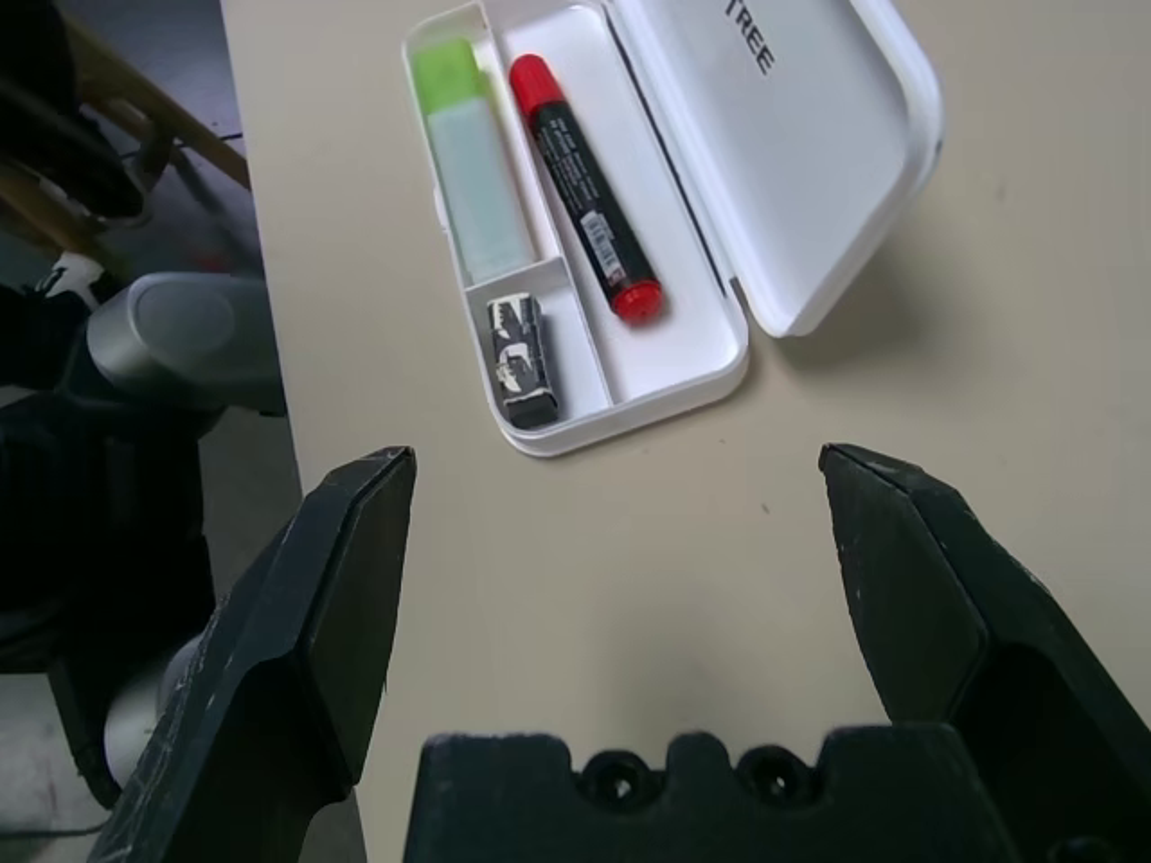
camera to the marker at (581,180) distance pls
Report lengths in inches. Roughly 10.0 inches.
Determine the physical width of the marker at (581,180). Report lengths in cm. Around 1.6 centimetres, I'd say.
